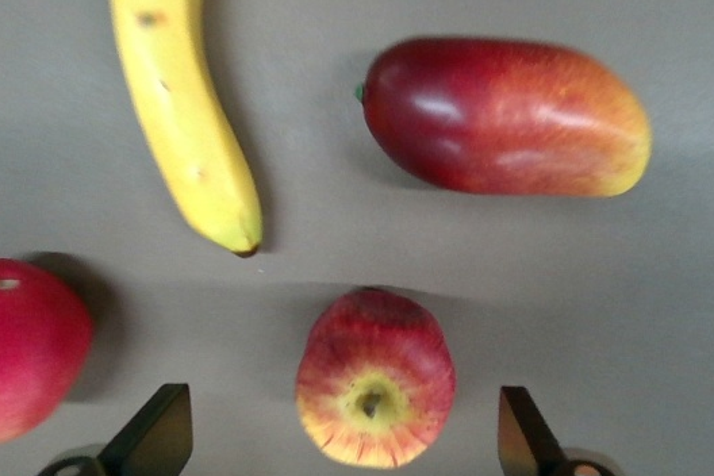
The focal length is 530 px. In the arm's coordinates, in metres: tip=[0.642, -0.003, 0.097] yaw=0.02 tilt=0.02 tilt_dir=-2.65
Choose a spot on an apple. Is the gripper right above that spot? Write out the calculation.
Apple: at (375, 376)
Where the gripper would land: (353, 365)
Offset right in the picture ≈ 0.009 m
Offset up in the picture ≈ -0.005 m
Picture right, in the arm's axes = (cos(yaw), sin(yaw)) = (cos(0.02), sin(0.02)) = (1.000, 0.020)
Picture up, in the arm's axes = (-sin(yaw), cos(yaw)) = (-0.020, 1.000)
Move = offset right × picture right + offset up × picture up = 0.009 × (1.000, 0.020) + (-0.005) × (-0.020, 1.000) = (0.009, -0.005) m
Goal = tip + move = (0.642, -0.003) + (0.009, -0.005) = (0.651, -0.008) m
Length of the move = √(0.009² + (-0.005)²) = 0.010 m
Lined up (within 0.02 m)? 0.010 < 0.02, so yes
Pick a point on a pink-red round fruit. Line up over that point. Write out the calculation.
Pink-red round fruit: at (2, 353)
Where the gripper would land: (353, 365)
Offset right in the picture ≈ -0.142 m
Offset up in the picture ≈ 0.005 m
Picture right, in the arm's axes = (cos(yaw), sin(yaw)) = (cos(0.02), sin(0.02)) = (1.000, 0.020)
Picture up, in the arm's axes = (-sin(yaw), cos(yaw)) = (-0.020, 1.000)
Move = offset right × picture right + offset up × picture up = -0.142 × (1.000, 0.020) + 0.005 × (-0.020, 1.000) = (-0.142, 0.002) m
Goal = tip + move = (0.642, -0.003) + (-0.142, 0.002) = (0.500, -0.001) m
Length of the move = √((-0.142)² + 0.002²) = 0.142 m
Lined up already (within 0.02 m)? 0.142 ≥ 0.02, so no
